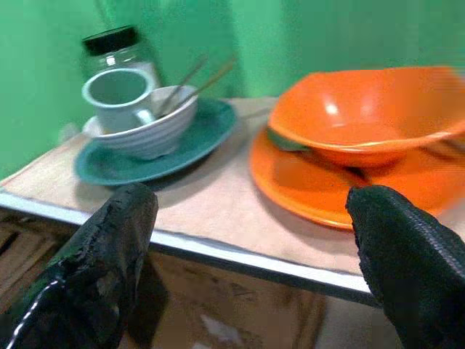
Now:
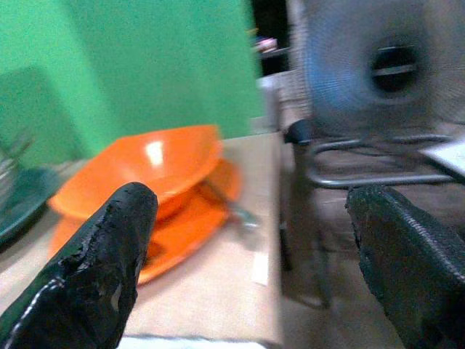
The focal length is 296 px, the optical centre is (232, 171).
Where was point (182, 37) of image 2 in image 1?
out of view
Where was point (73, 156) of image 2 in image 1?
[229, 92]
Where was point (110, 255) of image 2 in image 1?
on the gripper
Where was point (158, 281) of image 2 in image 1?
hidden
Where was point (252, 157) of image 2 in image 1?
out of view
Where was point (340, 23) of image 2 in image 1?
out of view
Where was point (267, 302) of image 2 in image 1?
out of view
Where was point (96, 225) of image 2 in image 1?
on the gripper
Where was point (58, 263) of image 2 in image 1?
on the gripper
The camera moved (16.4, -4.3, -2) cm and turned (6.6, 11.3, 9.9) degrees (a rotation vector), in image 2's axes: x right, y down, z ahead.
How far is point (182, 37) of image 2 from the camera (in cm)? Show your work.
Same point in image 1: out of view, so can't triangulate
Depth ≈ 41.0 cm
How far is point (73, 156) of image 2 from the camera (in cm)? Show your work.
Same point in image 1: (229, 92)
Lens distortion: small
With the camera's turn undone = (229, 92) rotated by (-6.6, -11.3, -9.9) degrees = (160, 133)
Disparity in x = 160 - 73 = 87 px
Pixels from centre = 160 - 232 = -72 px
Depth = (focal length * move right - pixels from centre * move ahead) / disparity = (296 * 16.4 - (-72) * (-2)) / 87 = (4854.4 - 144) / 87 = 4710.4 / 87 = 54.1 cm
